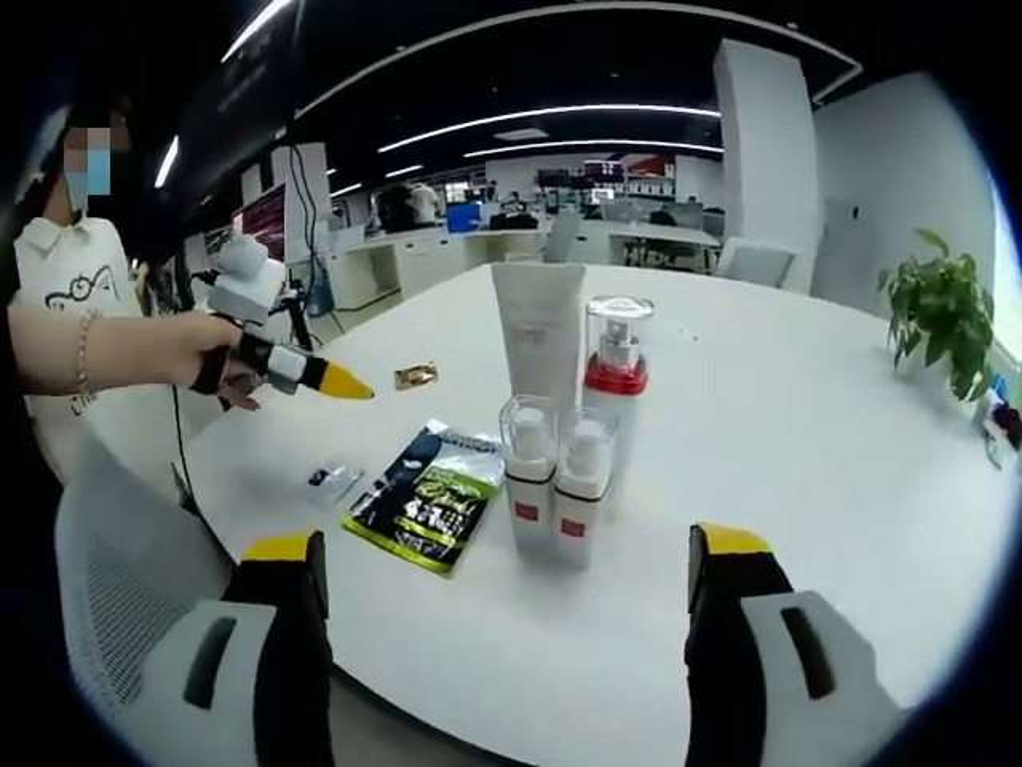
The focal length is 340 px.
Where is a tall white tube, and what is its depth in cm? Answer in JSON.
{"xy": [537, 339], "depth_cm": 21.4}
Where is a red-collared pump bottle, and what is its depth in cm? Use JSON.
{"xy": [615, 365], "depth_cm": 18.9}
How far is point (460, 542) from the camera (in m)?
0.240
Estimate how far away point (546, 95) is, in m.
3.358
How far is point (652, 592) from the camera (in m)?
0.186
